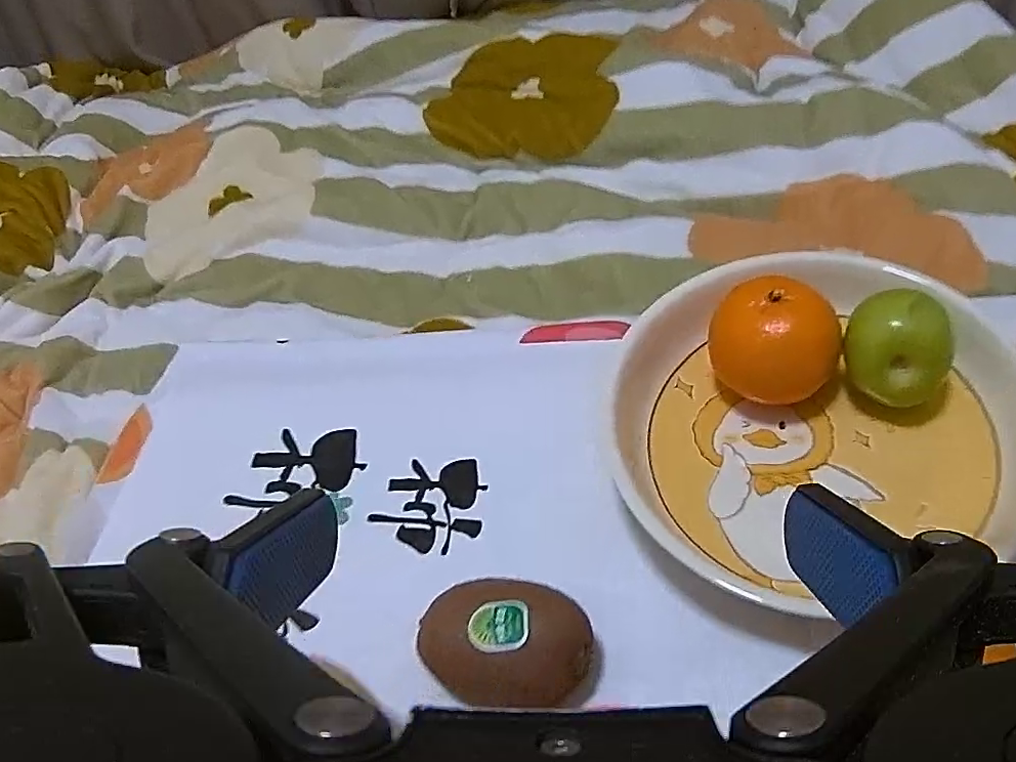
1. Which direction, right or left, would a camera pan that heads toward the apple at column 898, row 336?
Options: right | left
right
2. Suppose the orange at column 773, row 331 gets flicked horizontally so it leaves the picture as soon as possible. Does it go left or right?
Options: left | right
right
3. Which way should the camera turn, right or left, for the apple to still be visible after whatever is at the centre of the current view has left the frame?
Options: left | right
right
